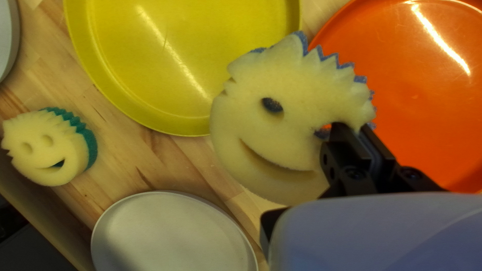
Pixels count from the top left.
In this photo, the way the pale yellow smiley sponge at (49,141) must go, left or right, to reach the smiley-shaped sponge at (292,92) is right.
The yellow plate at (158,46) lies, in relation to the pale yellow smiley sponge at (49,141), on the right side of it in the image.
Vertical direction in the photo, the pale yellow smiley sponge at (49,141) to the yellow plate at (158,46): up.
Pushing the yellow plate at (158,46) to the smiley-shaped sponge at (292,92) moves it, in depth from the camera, closer
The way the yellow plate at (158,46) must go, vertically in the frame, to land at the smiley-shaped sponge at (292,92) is down.
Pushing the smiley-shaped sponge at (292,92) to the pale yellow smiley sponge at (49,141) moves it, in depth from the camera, farther
